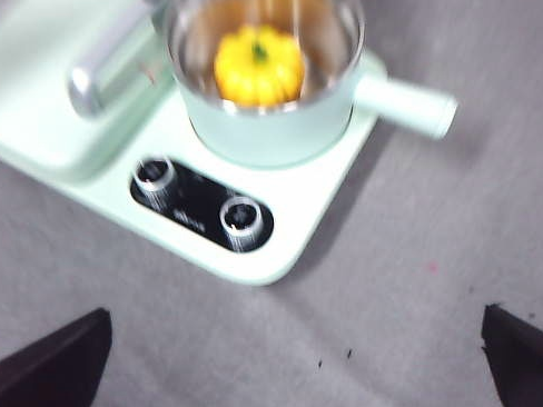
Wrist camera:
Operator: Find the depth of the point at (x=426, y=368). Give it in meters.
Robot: 0.411 m.
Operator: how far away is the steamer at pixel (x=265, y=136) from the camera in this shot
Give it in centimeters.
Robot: 39.4 cm.
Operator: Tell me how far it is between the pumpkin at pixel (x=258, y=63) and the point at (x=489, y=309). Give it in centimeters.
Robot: 34.7 cm.
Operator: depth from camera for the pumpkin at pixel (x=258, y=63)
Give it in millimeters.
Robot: 428 mm.
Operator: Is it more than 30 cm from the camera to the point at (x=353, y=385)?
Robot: Yes.
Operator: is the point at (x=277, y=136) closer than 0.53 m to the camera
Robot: Yes.
